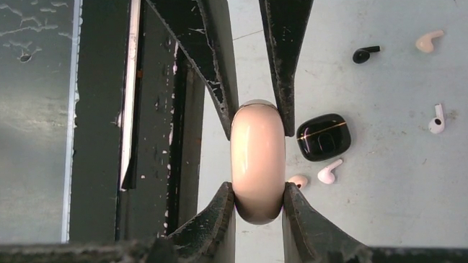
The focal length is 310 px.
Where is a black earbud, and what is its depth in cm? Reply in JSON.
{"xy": [361, 53], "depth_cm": 32.5}
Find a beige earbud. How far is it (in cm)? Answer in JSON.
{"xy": [425, 40], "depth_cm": 31.5}
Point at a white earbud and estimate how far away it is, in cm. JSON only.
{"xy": [438, 122], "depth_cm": 31.7}
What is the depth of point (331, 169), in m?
0.327
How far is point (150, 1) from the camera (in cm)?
9.4
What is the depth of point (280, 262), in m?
0.344
